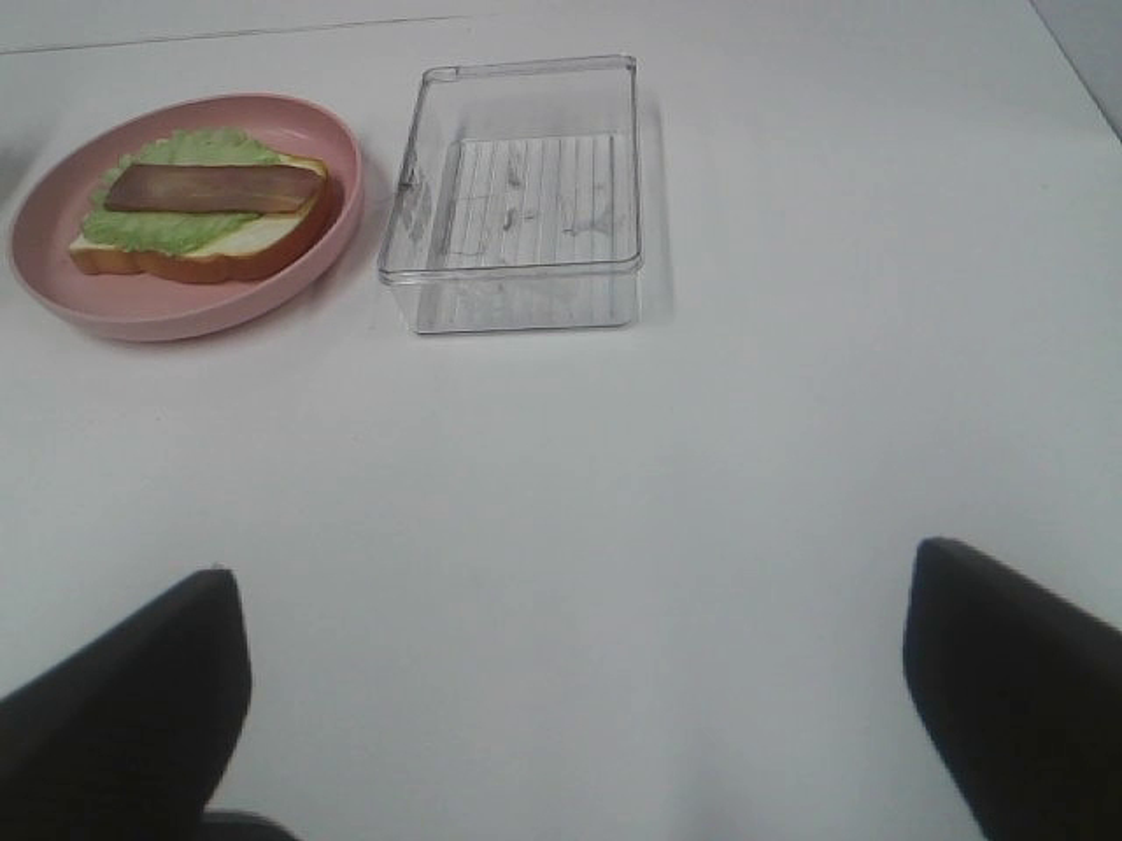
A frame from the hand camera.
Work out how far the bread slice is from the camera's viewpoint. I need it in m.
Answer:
0.487
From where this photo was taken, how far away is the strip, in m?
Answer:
0.510
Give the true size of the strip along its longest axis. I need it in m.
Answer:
0.122
